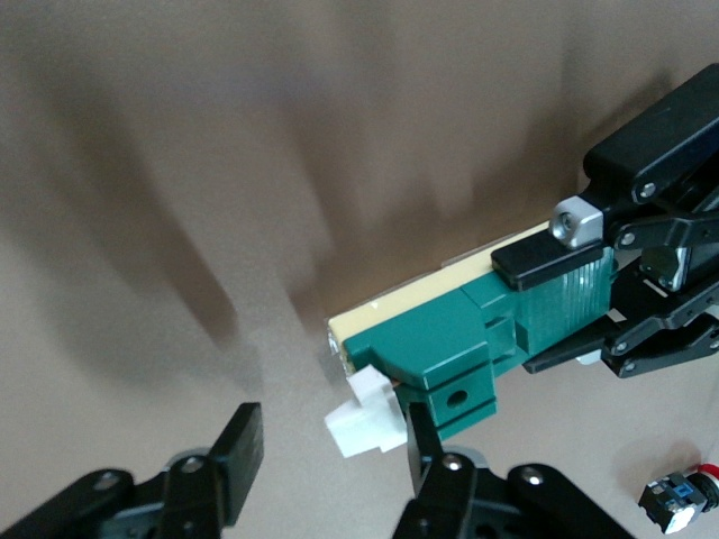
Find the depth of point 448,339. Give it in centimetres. about 15.5 cm
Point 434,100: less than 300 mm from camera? yes
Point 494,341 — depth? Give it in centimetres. about 17.4 cm
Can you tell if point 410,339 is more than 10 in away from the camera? no
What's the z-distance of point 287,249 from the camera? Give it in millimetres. about 159 mm
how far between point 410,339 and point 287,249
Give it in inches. about 2.2 in
